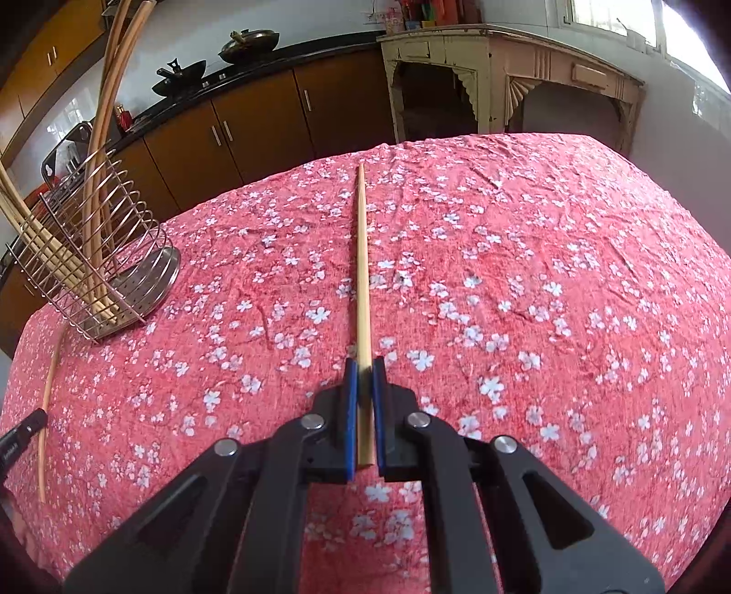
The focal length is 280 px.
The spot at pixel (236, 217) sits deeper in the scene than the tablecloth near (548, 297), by 101 millimeters.
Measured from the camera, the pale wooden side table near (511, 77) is 414 millimeters away.
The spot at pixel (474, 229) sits 184 millimeters from the camera.
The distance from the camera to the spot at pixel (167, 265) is 181 millimeters.
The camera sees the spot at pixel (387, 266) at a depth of 171 millimeters.
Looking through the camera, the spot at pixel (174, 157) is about 944 millimeters away.
